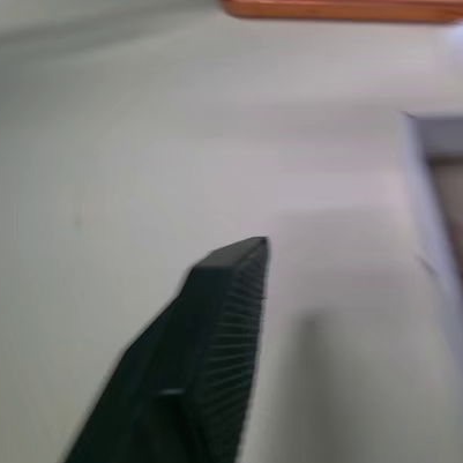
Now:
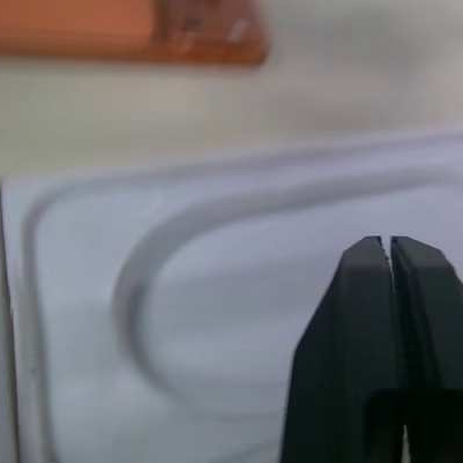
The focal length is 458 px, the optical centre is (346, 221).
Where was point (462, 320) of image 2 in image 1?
on the gripper
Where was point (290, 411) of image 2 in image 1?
on the gripper
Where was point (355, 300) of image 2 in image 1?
on the gripper
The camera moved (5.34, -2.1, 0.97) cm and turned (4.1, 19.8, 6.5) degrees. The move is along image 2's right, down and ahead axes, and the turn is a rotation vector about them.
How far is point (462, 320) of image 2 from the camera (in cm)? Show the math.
In image 1: it moves with the camera, so can't triangulate
Depth ≈ 6.7 cm
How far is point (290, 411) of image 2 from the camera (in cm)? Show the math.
In image 1: it moves with the camera, so can't triangulate
Depth ≈ 6.0 cm
